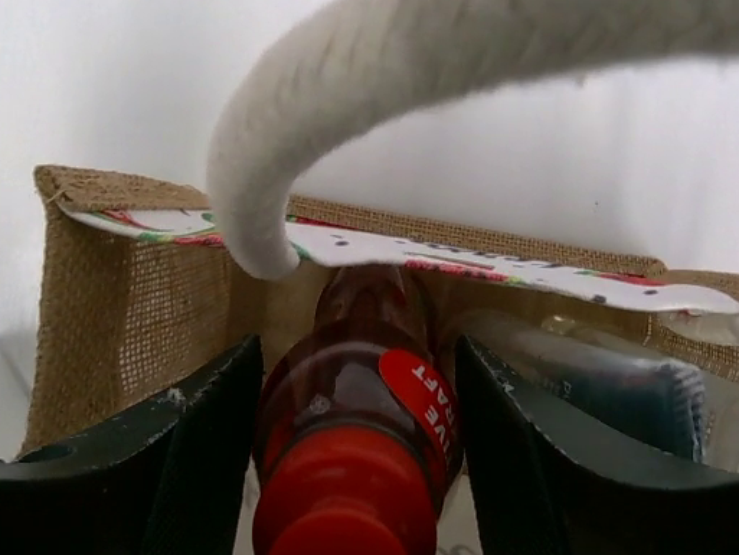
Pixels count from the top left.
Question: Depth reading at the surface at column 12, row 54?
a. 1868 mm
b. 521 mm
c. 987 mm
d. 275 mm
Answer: d

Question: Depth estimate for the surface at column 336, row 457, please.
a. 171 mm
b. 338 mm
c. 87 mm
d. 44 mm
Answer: c

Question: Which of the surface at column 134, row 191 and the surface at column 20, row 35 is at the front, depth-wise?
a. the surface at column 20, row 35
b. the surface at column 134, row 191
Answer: b

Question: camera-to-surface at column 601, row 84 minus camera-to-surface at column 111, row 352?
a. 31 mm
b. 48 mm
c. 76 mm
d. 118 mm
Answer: d

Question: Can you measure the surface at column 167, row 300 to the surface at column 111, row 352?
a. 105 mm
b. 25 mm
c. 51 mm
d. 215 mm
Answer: b

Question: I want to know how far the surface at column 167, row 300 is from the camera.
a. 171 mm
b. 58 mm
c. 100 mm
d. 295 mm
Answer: a

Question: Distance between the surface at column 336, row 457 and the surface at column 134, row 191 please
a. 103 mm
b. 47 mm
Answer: a

